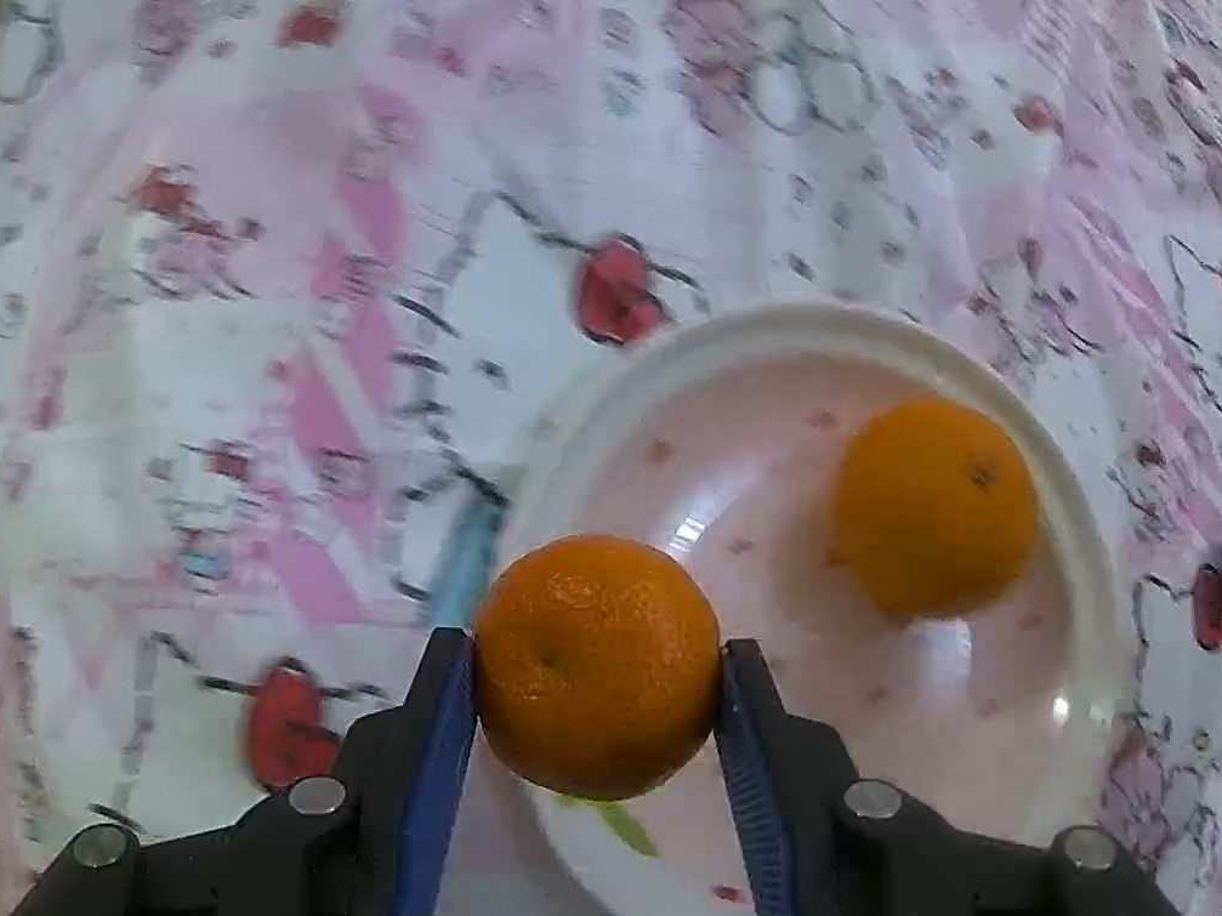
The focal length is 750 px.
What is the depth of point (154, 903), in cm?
6.1
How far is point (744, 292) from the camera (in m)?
0.237
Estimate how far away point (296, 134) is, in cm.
21.1
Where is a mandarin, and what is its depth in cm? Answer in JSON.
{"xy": [597, 644], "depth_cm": 11.1}
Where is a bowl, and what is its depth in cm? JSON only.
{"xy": [705, 453], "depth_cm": 21.9}
